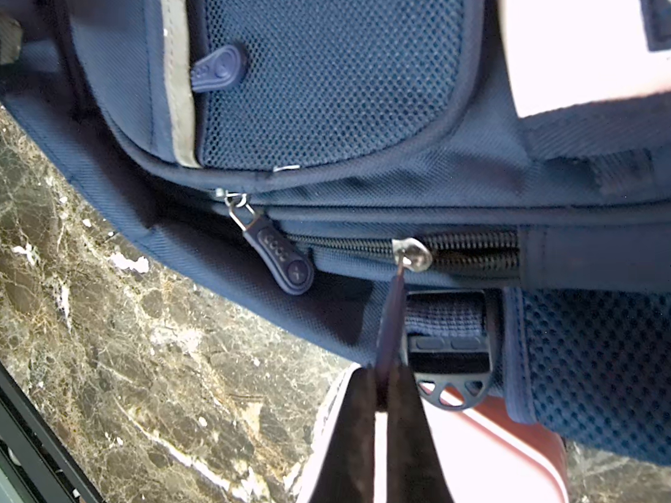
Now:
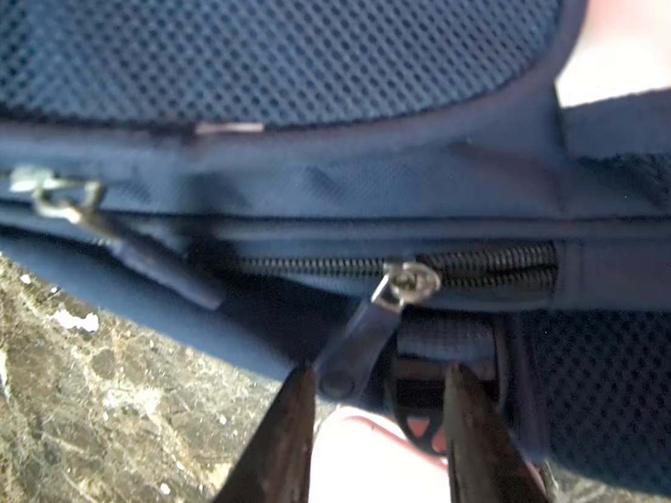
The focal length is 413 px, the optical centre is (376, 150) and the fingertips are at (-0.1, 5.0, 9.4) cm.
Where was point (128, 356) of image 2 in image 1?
[173, 297]
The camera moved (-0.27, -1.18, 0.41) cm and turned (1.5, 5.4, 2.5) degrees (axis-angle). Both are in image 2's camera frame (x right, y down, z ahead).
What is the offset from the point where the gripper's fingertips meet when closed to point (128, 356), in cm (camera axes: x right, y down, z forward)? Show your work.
In image 1: (173, 297)
Lens distortion: small, but non-square pixels can throw off triangulation
Depth ~ 22.0 cm
Right of the camera ~ -13.3 cm
Down from the camera ~ 10.3 cm
From the fingertips = (right, down, depth) - fingertips = (-13.3, 10.3, 22.0) - (-0.1, 5.0, 9.4) = (-13.2, 5.3, 12.6) cm
Between the fingers? no
